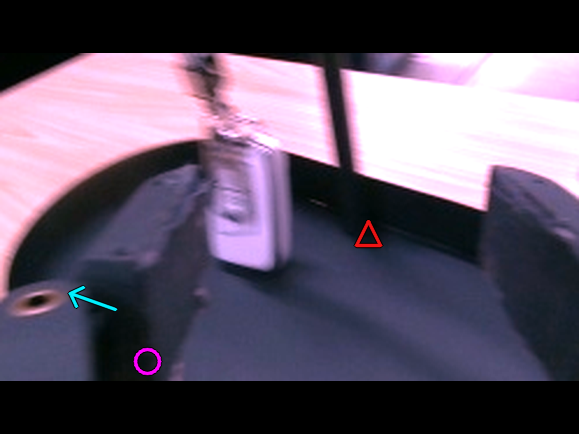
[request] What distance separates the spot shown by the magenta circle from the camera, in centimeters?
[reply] It's 7.5 cm away.
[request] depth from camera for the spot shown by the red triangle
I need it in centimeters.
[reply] 26.0 cm from the camera.
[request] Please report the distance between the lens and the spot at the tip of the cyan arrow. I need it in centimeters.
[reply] Approximately 7.0 cm.
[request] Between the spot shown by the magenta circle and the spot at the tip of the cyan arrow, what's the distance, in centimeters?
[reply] That's roughly 1.5 cm.
